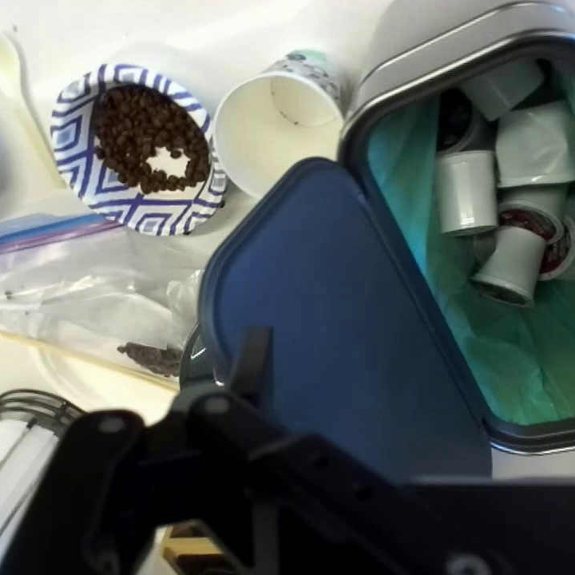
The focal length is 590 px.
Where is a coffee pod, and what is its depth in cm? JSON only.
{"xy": [503, 278], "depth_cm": 39.7}
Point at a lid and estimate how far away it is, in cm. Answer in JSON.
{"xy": [311, 274], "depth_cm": 23.8}
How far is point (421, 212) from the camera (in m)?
0.314
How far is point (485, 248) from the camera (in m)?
0.417
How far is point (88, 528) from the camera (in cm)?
8.3
